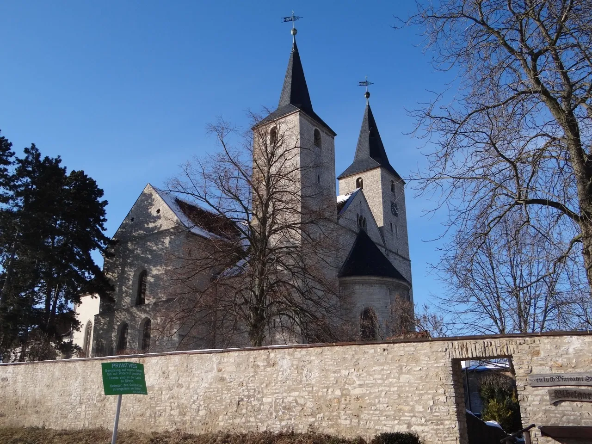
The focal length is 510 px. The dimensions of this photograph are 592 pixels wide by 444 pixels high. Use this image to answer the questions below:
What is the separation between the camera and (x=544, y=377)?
839 cm

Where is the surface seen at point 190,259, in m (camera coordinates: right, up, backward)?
(-3.73, -1.33, -18.05)

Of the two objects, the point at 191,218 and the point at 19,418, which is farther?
the point at 191,218

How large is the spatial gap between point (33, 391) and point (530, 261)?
46.8ft

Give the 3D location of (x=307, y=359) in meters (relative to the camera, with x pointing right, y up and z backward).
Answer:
(0.24, -2.85, -10.61)

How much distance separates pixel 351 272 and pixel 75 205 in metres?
14.0

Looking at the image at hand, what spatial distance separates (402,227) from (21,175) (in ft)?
82.2

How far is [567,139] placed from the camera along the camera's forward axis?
25.8 ft

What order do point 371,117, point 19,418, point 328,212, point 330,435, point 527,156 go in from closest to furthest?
point 527,156
point 330,435
point 19,418
point 328,212
point 371,117

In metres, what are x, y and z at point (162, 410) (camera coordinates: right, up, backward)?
(-3.18, -4.47, -12.14)

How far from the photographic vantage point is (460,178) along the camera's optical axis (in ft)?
27.2

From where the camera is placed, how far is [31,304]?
74.7 feet

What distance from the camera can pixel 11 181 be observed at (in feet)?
74.6

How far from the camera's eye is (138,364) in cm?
1007

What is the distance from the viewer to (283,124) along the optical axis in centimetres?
2852

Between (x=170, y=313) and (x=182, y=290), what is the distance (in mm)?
1023

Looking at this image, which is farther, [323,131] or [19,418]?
[323,131]

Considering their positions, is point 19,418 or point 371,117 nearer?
point 19,418

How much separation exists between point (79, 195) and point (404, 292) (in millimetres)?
17227

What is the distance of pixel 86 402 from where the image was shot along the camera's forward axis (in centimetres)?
1370

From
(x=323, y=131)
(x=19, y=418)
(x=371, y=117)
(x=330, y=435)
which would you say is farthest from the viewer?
(x=371, y=117)

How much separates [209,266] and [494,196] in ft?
38.3

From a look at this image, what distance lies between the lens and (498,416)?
16.0 m
